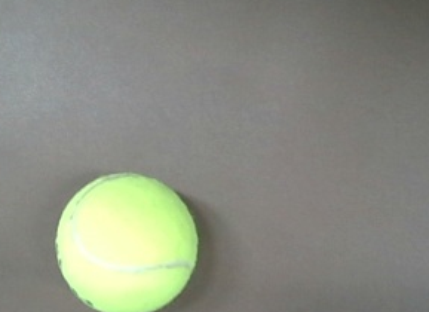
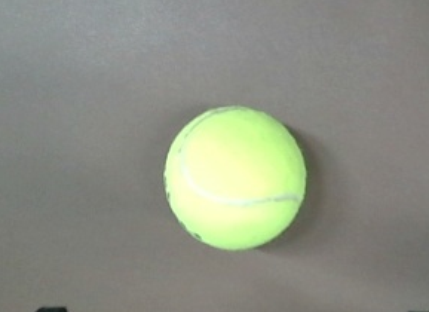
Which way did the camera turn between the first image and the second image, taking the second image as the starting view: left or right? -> right
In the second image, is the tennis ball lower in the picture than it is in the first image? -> no
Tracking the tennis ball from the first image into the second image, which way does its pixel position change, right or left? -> right
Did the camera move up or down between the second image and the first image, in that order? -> up
